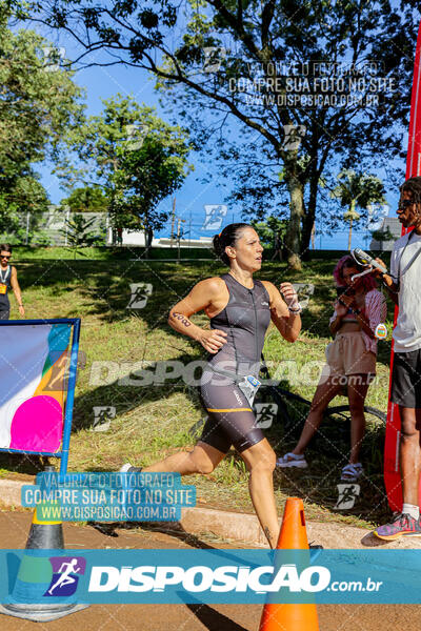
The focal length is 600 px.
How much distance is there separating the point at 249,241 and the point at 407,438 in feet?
5.62

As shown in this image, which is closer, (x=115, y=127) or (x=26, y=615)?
(x=26, y=615)

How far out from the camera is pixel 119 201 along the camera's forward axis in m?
34.6

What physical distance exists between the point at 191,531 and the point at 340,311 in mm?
2353

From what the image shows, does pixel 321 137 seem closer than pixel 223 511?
No

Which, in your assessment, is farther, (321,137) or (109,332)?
(321,137)

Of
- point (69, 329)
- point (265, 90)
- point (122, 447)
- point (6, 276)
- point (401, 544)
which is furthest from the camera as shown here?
point (265, 90)

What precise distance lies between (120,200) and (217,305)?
3175cm

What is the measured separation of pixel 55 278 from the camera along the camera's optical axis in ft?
59.9

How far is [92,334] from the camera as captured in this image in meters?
12.0

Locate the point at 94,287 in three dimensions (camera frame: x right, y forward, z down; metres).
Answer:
(-3.18, 16.44, -0.76)

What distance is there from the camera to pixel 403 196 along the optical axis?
13.8ft

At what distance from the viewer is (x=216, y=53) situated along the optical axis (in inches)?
651

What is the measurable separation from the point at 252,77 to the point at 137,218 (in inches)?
583

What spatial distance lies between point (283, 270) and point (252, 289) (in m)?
12.8

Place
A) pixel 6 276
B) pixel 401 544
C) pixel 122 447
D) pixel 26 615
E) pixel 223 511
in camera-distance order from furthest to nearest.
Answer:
1. pixel 6 276
2. pixel 122 447
3. pixel 223 511
4. pixel 401 544
5. pixel 26 615

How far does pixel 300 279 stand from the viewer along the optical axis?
1527 cm

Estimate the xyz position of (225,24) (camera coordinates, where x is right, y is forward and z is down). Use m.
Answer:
(0.42, 16.69, -8.07)

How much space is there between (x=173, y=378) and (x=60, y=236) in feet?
91.2

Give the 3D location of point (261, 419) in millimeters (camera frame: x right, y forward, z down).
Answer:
(587, 6918, 1192)

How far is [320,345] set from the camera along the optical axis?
9648 mm

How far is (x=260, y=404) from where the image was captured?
7.01 meters

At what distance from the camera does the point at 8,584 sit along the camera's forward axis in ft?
12.2
